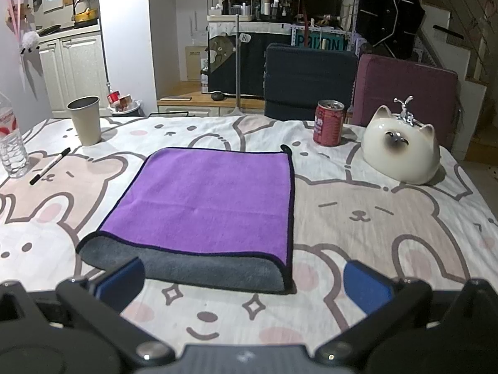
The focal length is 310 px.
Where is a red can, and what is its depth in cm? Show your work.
Location: (328, 120)
Endpoints: (314, 121), (342, 124)
Apparent span = √((342 − 314)² + (124 − 121)²) = 28 px
Actual span ≈ 6.1 cm
Distance = focal length × actual span ÷ apparent span = 310 × 6.1 ÷ 28 = 67.5 cm
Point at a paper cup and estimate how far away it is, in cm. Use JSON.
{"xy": [84, 111], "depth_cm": 61.5}
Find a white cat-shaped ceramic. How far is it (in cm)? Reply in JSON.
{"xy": [400, 147], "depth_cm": 53.0}
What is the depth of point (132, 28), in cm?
196.1
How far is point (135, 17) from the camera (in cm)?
190.7
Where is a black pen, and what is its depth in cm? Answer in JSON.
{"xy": [65, 150], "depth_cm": 64.2}
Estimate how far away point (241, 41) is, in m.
2.022
